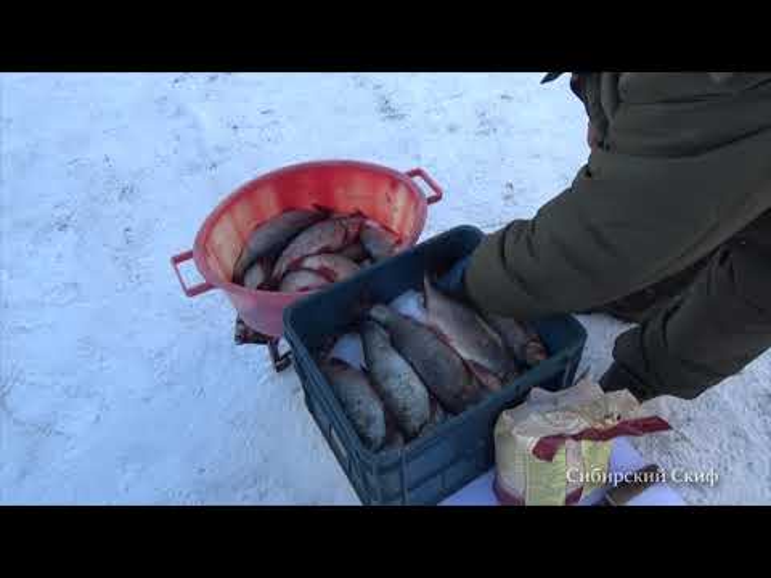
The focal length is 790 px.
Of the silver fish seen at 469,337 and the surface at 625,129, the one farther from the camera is the silver fish seen at 469,337.
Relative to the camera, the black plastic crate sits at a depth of 130 cm.
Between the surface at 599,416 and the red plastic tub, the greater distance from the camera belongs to the red plastic tub.
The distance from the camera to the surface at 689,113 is 103 cm.
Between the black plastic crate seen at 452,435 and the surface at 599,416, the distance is 24 cm.
